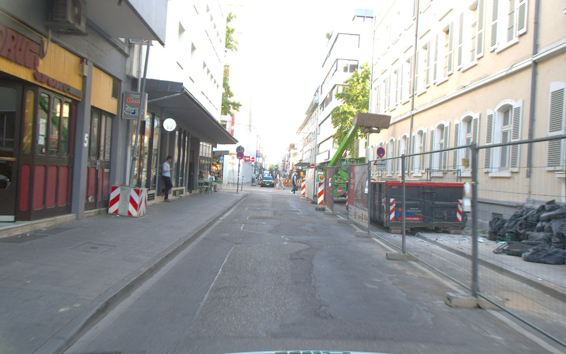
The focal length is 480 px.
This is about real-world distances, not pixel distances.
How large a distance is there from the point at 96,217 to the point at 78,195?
4.08 feet

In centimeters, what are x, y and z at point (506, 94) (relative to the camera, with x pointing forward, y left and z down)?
(1504, -692, -240)

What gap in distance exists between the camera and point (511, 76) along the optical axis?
14807mm

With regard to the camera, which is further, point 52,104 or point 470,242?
point 470,242

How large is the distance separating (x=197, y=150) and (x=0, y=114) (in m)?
18.9

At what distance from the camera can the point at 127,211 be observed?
512 inches

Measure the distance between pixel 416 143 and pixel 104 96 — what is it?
16318 mm

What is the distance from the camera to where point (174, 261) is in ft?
27.9

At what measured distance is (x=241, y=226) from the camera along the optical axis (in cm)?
1402

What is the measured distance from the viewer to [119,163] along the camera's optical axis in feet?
45.0

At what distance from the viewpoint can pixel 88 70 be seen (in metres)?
11.0

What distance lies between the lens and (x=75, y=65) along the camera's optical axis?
10579mm

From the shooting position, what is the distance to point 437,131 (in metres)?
21.3

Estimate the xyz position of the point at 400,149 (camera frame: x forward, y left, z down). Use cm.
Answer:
(2707, -641, -134)

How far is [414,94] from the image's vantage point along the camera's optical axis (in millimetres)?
24854

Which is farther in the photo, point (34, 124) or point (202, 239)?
point (202, 239)

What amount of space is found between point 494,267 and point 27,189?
367 inches

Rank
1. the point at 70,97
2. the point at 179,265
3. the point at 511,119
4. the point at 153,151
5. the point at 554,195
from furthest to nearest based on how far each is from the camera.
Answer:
the point at 153,151, the point at 511,119, the point at 554,195, the point at 70,97, the point at 179,265

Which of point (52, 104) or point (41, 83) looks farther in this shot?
point (52, 104)

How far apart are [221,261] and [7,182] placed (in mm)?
4494

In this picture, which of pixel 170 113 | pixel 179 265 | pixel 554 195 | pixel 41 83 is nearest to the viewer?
pixel 179 265

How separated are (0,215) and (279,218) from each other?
30.6 ft

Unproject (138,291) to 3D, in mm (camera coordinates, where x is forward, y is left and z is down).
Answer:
(6326, 1983, 1492)
